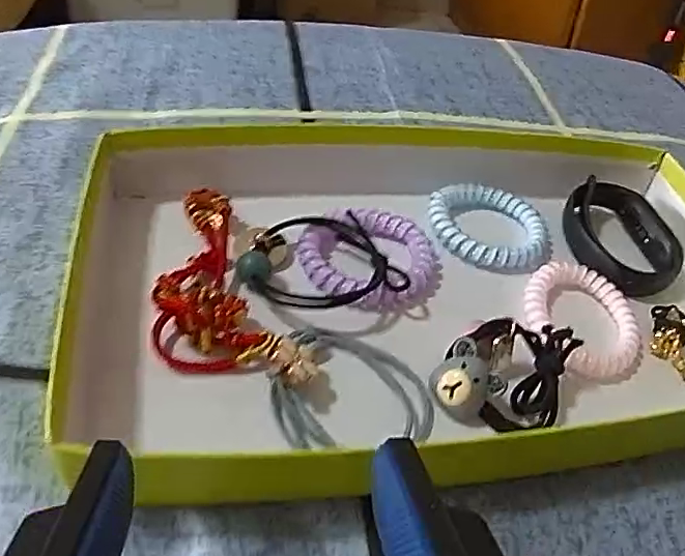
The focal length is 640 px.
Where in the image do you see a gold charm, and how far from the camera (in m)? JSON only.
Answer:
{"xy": [671, 340], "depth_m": 0.237}

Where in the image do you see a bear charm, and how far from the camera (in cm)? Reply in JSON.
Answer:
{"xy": [460, 387], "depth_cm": 19.8}

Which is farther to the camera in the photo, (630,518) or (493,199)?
(493,199)

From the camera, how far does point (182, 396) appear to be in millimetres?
196

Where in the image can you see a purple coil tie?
(368, 261)

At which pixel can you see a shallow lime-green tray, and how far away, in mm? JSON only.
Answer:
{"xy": [217, 477], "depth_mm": 157}

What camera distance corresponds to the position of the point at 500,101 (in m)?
0.37

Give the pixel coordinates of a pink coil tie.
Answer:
[581, 320]

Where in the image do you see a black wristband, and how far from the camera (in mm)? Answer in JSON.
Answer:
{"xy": [621, 236], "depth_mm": 291}

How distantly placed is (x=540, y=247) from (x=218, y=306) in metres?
0.14

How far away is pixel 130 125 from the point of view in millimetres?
305

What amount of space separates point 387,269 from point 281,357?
5.6 centimetres

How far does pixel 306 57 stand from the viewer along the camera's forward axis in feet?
1.24

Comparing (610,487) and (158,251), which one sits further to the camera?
(158,251)

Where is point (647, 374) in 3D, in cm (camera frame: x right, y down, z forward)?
(12.2, 3.7, 23.1)

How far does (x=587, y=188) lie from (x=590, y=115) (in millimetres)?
120

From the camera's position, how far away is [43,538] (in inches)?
3.11

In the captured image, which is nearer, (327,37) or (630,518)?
(630,518)

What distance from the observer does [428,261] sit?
0.24 m

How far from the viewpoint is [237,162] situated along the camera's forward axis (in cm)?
26.4

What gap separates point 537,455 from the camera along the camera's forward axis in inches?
7.03

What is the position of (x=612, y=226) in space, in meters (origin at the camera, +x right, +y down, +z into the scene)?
(0.135, -0.026, 0.296)

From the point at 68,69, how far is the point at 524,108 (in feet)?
0.91
